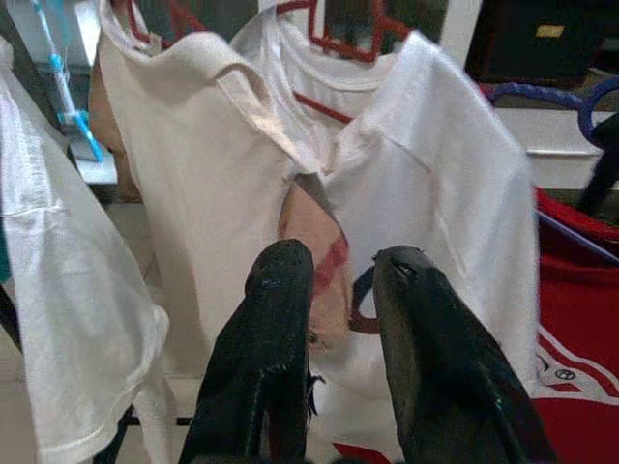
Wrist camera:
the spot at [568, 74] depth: 866 millimetres
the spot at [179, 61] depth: 264 millimetres
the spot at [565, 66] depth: 864 millimetres
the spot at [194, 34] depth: 247 millimetres
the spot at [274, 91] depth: 387 millimetres
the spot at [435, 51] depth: 273 millimetres
